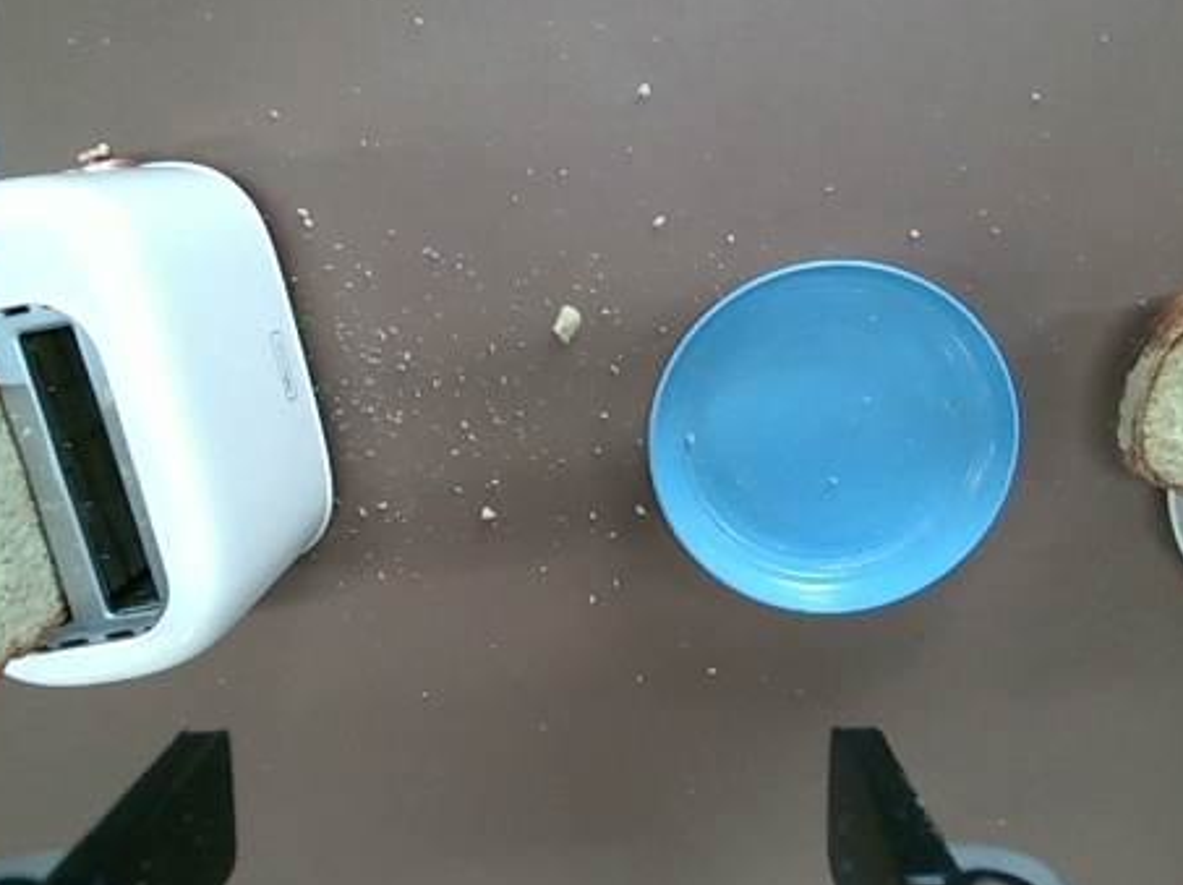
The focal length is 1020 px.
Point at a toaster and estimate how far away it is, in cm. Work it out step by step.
Location: (110, 288)
Endpoints: (30, 178), (173, 664)
Size in pixels = √((173 - 30)² + (664 - 178)²) = 507 px
Real size ≈ 21.3 cm
Distance from the camera = focal length × real size / size in pixels = 1020 × 21.3 / 507 = 42.9 cm
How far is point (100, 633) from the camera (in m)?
0.441
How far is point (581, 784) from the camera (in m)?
0.621
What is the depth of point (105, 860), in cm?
11.4
